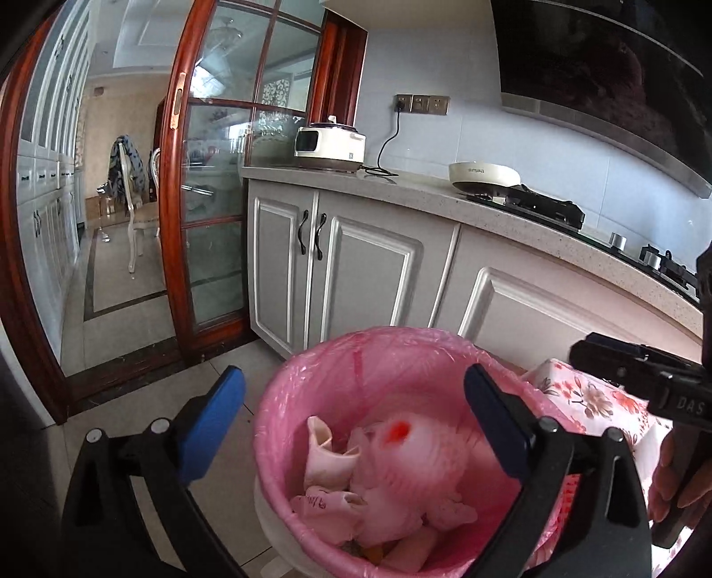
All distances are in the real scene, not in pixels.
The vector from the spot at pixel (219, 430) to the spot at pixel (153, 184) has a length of 3414 mm.
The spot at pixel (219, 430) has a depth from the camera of 83 mm.
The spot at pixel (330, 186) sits 626 mm from the camera.
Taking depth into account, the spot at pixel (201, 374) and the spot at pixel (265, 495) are 1108 mm apart.
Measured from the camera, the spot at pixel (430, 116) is 948 mm away.
